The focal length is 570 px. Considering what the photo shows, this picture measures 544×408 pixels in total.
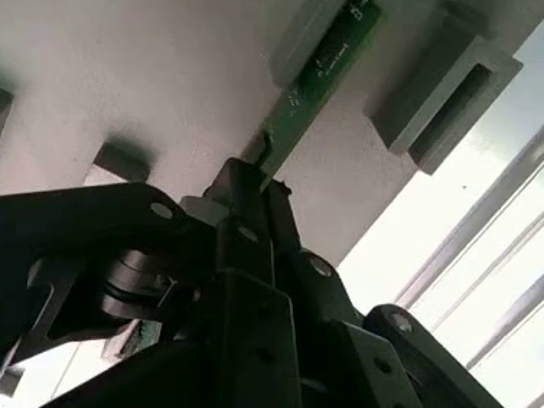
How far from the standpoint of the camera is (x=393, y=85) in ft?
0.558

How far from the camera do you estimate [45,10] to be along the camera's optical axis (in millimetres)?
155

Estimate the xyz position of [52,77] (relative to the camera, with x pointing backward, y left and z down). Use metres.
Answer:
(-0.164, 0.064, -0.037)

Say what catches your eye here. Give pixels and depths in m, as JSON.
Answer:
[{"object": "ram", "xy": [318, 81], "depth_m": 0.155}, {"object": "plate", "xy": [111, 18], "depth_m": 0.157}]

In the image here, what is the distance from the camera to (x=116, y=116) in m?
0.170

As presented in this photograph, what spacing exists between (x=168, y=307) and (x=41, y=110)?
0.087 meters

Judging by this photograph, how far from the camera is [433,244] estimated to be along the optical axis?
20.8 cm

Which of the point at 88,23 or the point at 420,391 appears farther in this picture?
the point at 88,23

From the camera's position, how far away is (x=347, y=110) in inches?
6.86

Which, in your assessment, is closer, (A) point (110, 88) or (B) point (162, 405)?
(B) point (162, 405)

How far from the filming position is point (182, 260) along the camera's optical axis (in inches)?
4.64

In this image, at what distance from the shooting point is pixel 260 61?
16.5 centimetres

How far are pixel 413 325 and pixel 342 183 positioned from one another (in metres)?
0.069

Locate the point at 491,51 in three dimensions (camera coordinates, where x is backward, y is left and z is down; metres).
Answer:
(-0.146, -0.053, -0.037)

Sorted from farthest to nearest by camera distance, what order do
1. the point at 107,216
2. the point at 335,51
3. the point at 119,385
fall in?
1. the point at 335,51
2. the point at 107,216
3. the point at 119,385

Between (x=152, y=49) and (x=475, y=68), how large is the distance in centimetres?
8.6

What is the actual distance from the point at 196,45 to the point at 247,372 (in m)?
0.110

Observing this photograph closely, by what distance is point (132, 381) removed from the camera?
76mm
